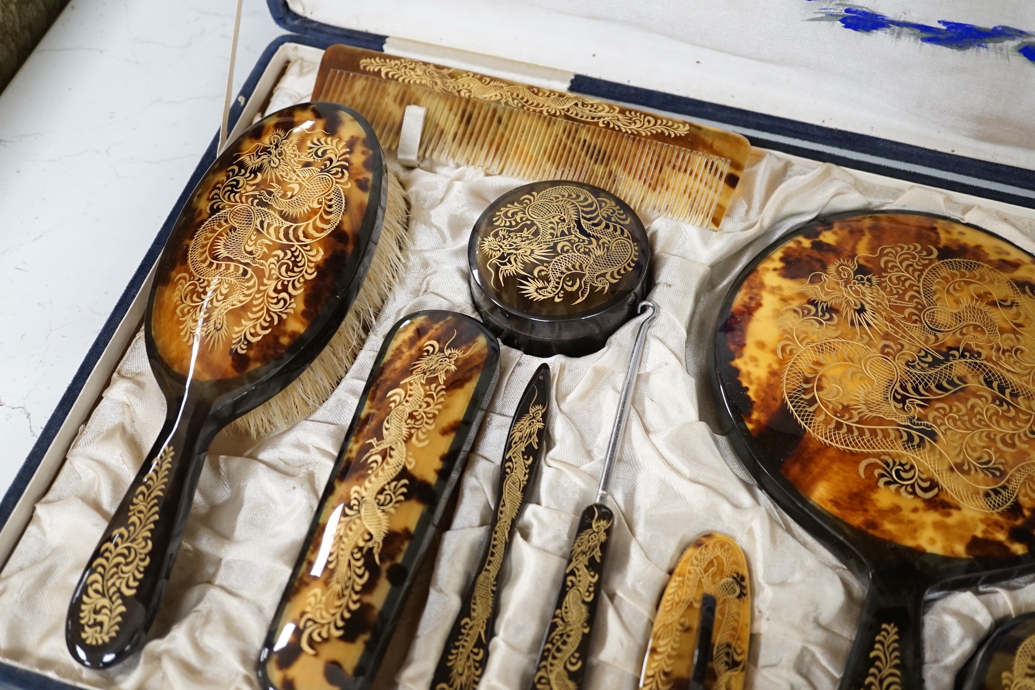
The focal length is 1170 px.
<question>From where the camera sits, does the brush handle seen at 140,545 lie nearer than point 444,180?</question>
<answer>yep</answer>
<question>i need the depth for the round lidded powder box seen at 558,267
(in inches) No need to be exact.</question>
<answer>18 inches</answer>
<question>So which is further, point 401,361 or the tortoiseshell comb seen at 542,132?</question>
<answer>the tortoiseshell comb seen at 542,132</answer>
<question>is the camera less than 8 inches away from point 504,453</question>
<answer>nope</answer>
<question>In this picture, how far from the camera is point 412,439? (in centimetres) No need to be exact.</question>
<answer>43 centimetres</answer>
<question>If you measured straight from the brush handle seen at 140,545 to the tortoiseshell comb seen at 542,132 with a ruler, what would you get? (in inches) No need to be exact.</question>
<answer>9 inches</answer>
